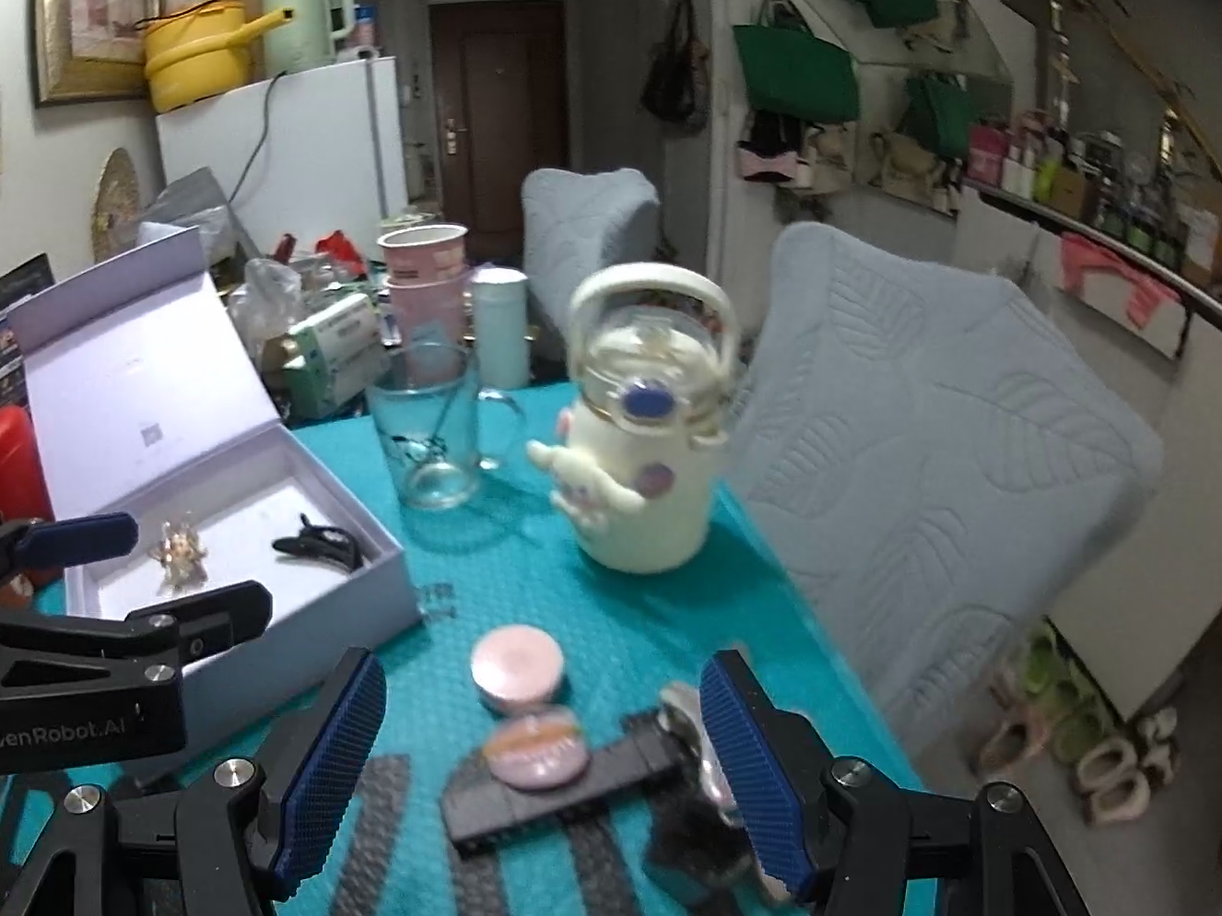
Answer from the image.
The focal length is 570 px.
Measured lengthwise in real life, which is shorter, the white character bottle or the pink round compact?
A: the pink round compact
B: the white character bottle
A: the pink round compact
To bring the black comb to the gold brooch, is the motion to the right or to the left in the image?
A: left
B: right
A: left
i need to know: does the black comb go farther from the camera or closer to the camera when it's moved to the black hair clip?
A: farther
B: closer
A: farther
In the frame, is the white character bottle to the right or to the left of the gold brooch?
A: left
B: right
B: right
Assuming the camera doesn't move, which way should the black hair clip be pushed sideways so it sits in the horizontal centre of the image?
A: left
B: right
B: right
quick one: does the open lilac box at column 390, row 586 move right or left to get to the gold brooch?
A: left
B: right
A: left
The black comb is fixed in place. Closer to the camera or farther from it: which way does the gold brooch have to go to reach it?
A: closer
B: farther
A: closer
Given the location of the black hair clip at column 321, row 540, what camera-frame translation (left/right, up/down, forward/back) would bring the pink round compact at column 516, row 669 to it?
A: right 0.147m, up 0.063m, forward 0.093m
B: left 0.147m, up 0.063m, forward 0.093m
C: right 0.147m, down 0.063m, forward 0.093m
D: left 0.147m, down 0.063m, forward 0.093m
B: left 0.147m, up 0.063m, forward 0.093m
